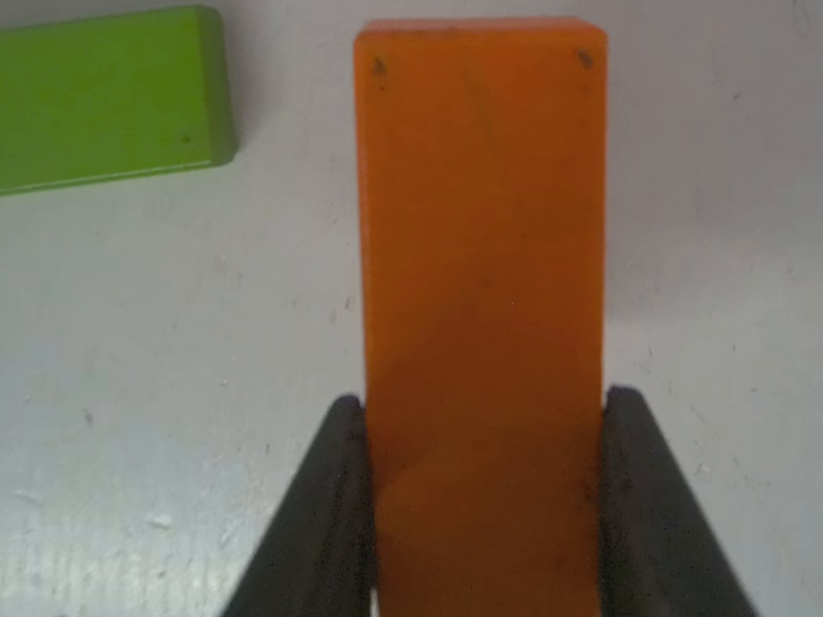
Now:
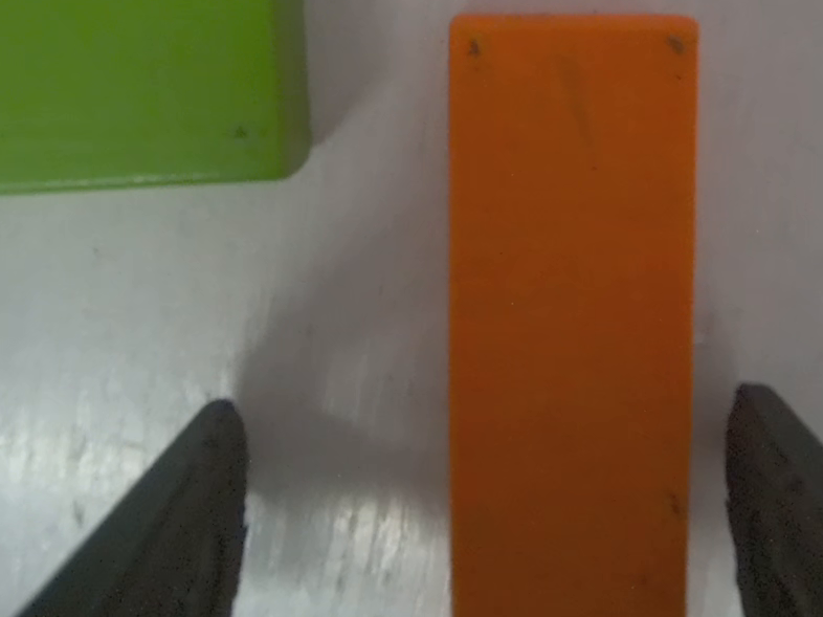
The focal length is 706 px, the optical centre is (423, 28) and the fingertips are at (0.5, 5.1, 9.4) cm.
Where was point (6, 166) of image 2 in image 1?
[45, 169]
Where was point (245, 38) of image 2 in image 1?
[188, 83]
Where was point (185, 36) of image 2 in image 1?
[153, 85]
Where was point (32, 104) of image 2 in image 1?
[60, 132]
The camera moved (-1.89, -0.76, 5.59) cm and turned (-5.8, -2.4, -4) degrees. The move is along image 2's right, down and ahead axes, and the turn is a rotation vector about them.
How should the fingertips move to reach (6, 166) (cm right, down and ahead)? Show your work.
Same point in image 1: (45, 169)
Lens distortion: small
Without the rotation = (45, 169) rotated by (5.8, 2.4, 4) degrees = (81, 69)
Parallax in y = 69 − 166 = -97 px
Pixels from centre = 69 − 28 = 41 px
Depth = (focal length × move down − pixels from centre × move ahead) ÷ parallax = (706 × (-0.76) − 41 × 5.59) ÷ (-97) = (-536.56 − 229.19) ÷ (-97) = -765.75 ÷ (-97) = 7.9 cm
Right of the camera = (x − centre x) × depth ÷ focal length = (6 − 423) × 7.9 ÷ 706 = -4.7 cm
Down from the camera = (y − centre y) × depth ÷ focal length = (166 − 28) × 7.9 ÷ 706 = 1.5 cm
Offset = (right, down, depth) − fingertips = (-4.7, 1.5, 7.9) − (0.5, 5.1, 9.4) = (-5.2, -3.6, -1.5) cm
Between the fingers? no
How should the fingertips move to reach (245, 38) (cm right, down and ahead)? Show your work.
Same point in image 1: (188, 83)
Lens distortion: small, but non-square pixels can throw off triangulation
Depth by eye ≈ 7.8 cm
Right of the camera = (x − centre x) × depth ÷ focal length = (245 − 423) × 7.8 ÷ 706 = -2.0 cm
Down from the camera = (y − centre y) × depth ÷ focal length = (38 − 28) × 7.8 ÷ 706 = 0.1 cm
Offset = (right, down, depth) − fingertips = (-2.0, 0.1, 7.8) − (0.5, 5.1, 9.4) = (-2.5, -5.0, -1.6) cm
Between the fingers? no
